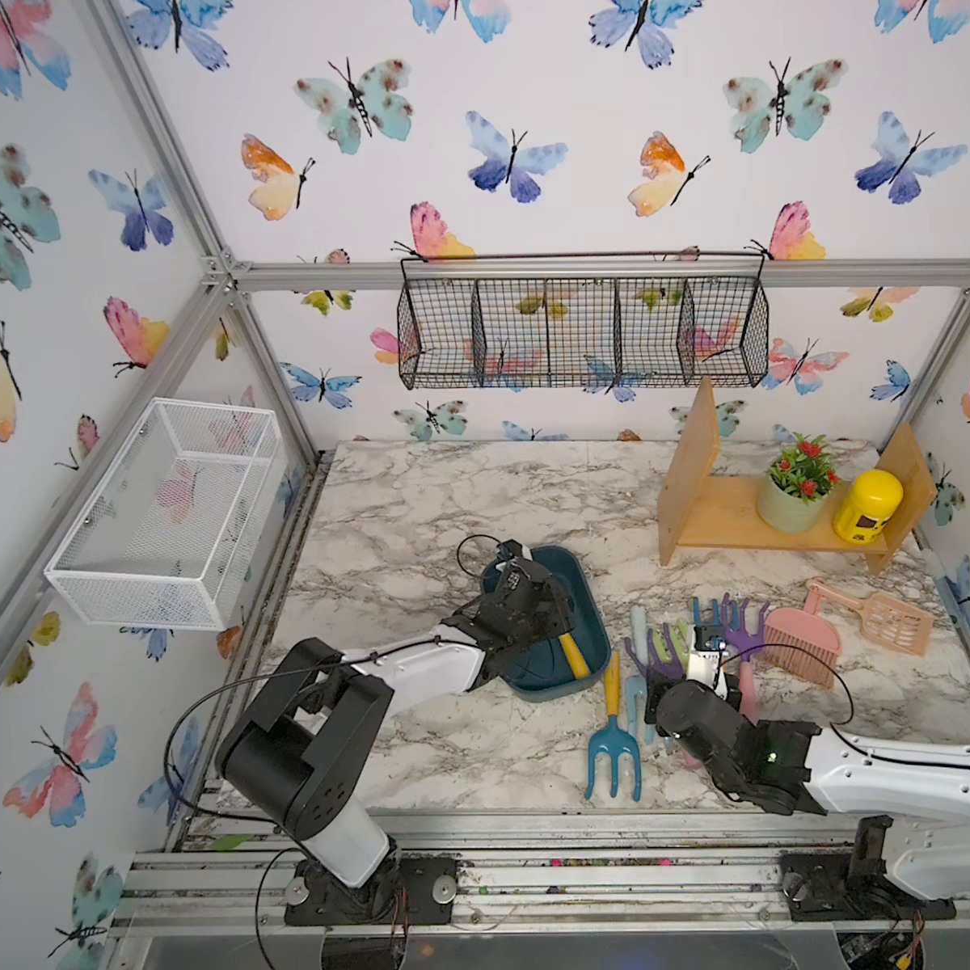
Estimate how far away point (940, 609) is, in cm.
101.3
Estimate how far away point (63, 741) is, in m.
0.682
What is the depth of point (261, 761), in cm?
46.7
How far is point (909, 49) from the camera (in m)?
0.751
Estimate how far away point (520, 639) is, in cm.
75.5
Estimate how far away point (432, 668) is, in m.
0.576
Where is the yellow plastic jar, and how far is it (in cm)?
(876, 495), 92.3 cm
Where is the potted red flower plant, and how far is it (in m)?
(799, 483), 0.921 m
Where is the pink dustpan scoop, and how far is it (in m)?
(908, 629), 0.982 m
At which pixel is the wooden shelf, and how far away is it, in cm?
(698, 509), 104.7 cm
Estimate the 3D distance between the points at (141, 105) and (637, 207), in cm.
65.5
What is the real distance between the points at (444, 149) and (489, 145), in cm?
6.3
